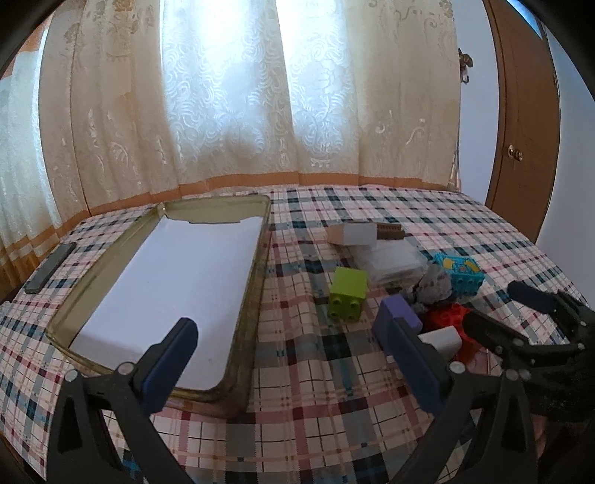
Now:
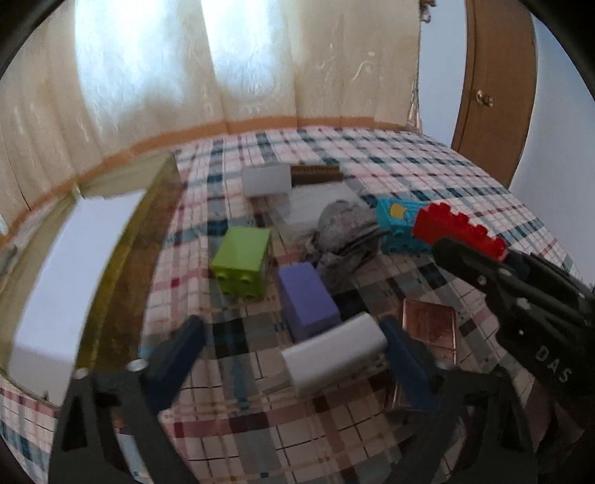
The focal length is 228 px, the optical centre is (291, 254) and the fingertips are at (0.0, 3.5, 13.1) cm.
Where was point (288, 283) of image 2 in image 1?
[391, 309]
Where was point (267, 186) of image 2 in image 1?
[361, 239]
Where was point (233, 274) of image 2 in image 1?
[345, 300]
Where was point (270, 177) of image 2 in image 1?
[363, 233]
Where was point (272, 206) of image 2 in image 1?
[355, 254]
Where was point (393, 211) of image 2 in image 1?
[445, 263]
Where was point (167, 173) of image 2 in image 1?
[267, 215]
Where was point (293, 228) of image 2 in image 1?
[377, 272]
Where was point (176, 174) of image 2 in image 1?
[270, 217]
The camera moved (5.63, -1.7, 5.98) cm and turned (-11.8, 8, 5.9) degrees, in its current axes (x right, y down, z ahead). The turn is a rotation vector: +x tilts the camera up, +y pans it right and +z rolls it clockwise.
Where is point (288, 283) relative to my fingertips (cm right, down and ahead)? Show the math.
In image 1: (391, 309)
Lens distortion: too large to triangulate
Estimated depth ≈ 11.6 cm
Right of the camera = (x − centre x) × depth / focal length = (288 − 291) × 11.6 / 228 = -0.2 cm
Down from the camera = (y − centre y) × depth / focal length = (283 − 254) × 11.6 / 228 = 1.5 cm
From the fingertips = (right, down, depth) − fingertips = (-0.2, 1.5, 11.6) − (0.0, 3.5, 13.1) = (-0.2, -2.0, -1.5) cm
Between the fingers? no
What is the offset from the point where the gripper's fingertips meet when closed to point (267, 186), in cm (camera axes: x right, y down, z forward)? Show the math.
In image 1: (361, 239)
Lens distortion: small
Without the rotation = (361, 239) rotated by (11.8, -8, -5.9) degrees = (325, 186)
Disparity in x = 325 − 267 = 58 px
Pixels from centre = 325 − 291 = 34 px
Depth = (focal length × move right − pixels from centre × move ahead) / disparity = (228 × 5.63 − 34 × 5.98) / 58 = (1283.64 − 203.32) / 58 = 1080.32 / 58 = 18.6 cm
Right of the camera ≈ -2.0 cm
Down from the camera ≈ -5.8 cm
From the fingertips = (right, down, depth) − fingertips = (-2.0, -5.8, 18.6) − (0.0, 3.5, 13.1) = (-2.0, -9.3, 5.5) cm
Between the fingers? no
